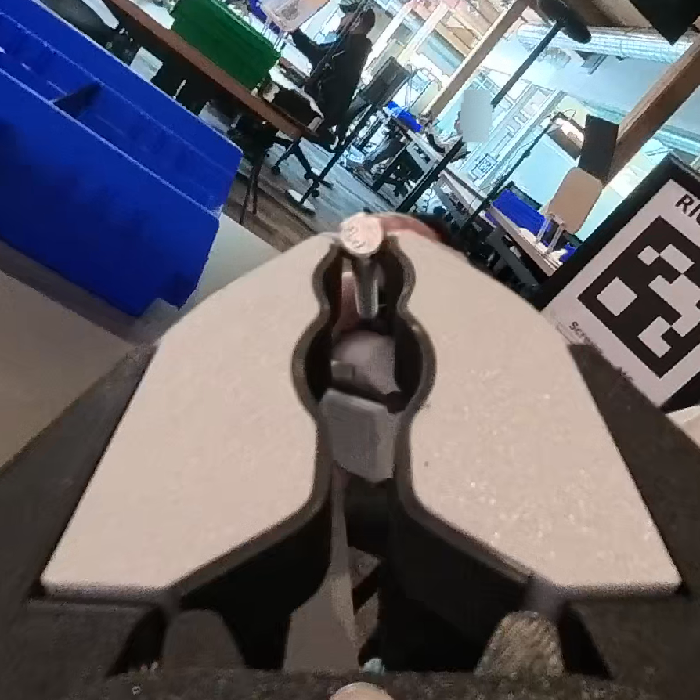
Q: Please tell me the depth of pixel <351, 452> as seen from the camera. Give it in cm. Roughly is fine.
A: 20 centimeters.
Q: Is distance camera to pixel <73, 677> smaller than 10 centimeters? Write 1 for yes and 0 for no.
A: 1
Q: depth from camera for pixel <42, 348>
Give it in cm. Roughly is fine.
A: Around 37 centimeters.
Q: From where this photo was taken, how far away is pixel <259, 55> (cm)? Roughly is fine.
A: The depth is 165 centimeters.
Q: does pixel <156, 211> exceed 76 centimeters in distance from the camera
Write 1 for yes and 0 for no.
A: 0
